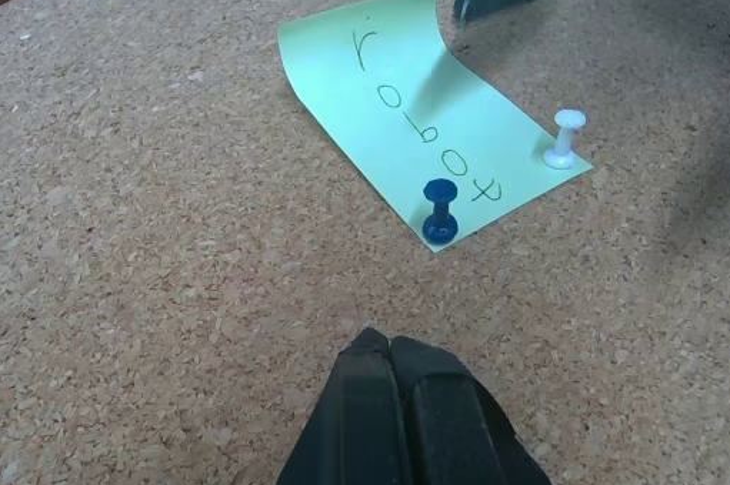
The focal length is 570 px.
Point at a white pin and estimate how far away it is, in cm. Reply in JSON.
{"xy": [567, 134], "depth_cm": 13.4}
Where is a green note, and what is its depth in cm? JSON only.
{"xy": [419, 123], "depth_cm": 14.8}
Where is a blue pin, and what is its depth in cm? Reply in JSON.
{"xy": [439, 207], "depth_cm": 12.1}
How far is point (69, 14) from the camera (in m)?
0.178
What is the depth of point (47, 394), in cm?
10.4
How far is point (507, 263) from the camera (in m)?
0.122
